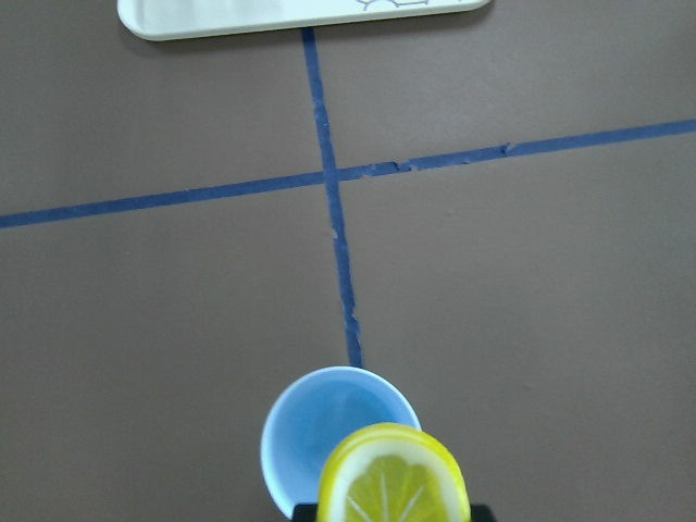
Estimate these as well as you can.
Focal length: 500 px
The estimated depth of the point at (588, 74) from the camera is 38.2cm.
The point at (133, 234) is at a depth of 36.0cm.
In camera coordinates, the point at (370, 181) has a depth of 36.5cm.
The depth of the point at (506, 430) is 31.7cm.
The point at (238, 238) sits 35.6cm from the camera.
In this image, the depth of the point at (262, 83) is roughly 38.9cm.
